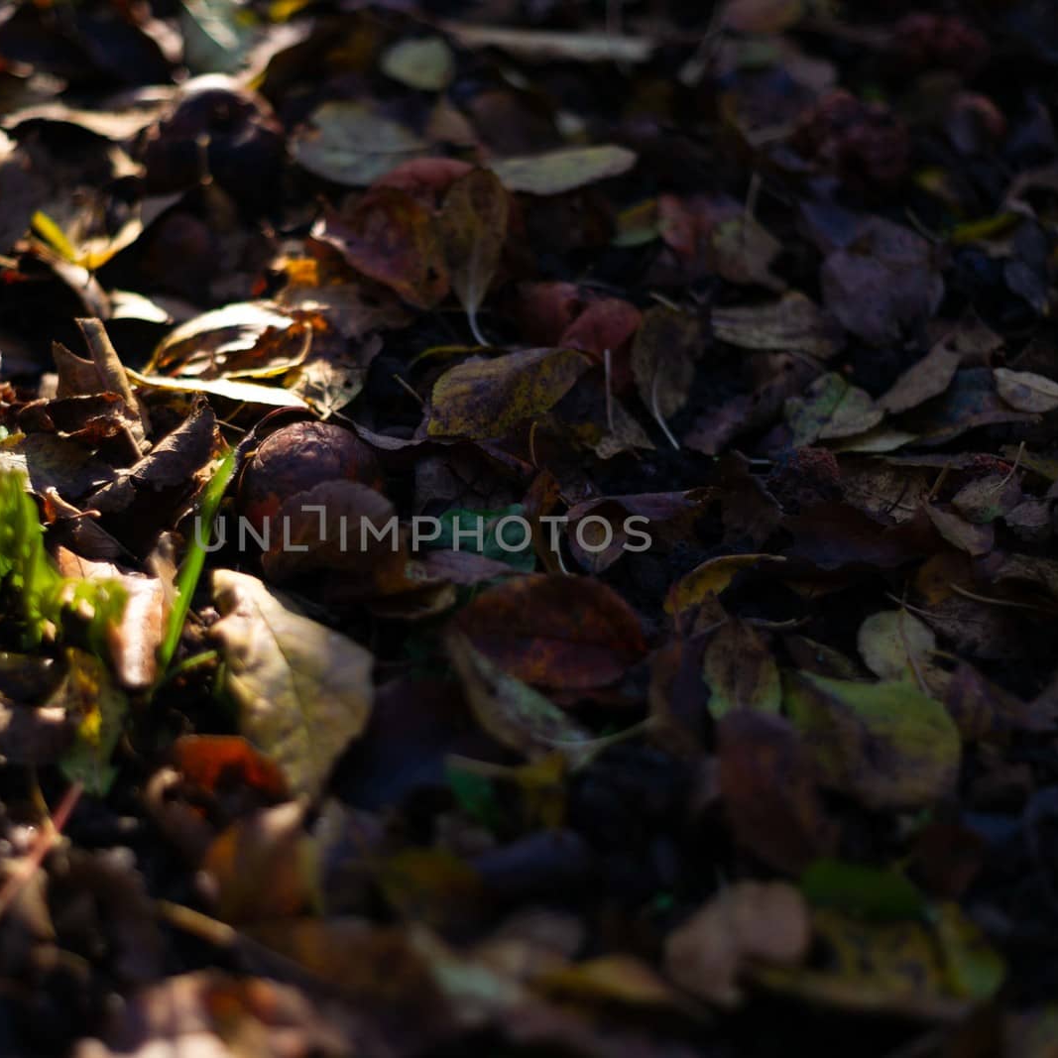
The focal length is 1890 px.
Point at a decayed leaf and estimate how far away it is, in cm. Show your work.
Position in the image: (897, 965)
Endpoints: (758, 971), (1002, 965)
Span in the image = sqrt((1002 - 758)**2 + (971 - 965)**2) = 244 px
Actual span ~ 5.9 cm
Distance = focal length * actual span / span in the image = 1890 * 5.9 / 244 = 45.7 cm
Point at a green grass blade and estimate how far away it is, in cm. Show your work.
Position in the image: (196, 557)
Endpoints: (162, 668), (229, 449)
Span in the image = sqrt((229 - 162)**2 + (668 - 449)**2) = 229 px
Actual span ~ 6.2 cm
Distance = focal length * actual span / span in the image = 1890 * 6.2 / 229 = 51.2 cm
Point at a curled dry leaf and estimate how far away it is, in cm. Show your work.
Position in the image: (290, 679)
Endpoints: (228, 570), (336, 762)
Span in the image = sqrt((336 - 228)**2 + (762 - 570)**2) = 220 px
Actual span ~ 5.9 cm
Distance = focal length * actual span / span in the image = 1890 * 5.9 / 220 = 50.7 cm
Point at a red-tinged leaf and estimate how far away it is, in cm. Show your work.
Position in the image: (554, 630)
Endpoints: (458, 616), (644, 645)
Span in the image = sqrt((644 - 458)**2 + (645 - 616)**2) = 188 px
Actual span ~ 5.3 cm
Distance = focal length * actual span / span in the image = 1890 * 5.3 / 188 = 53.3 cm
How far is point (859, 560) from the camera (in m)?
0.57
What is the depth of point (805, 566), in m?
0.57
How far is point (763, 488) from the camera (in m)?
0.58
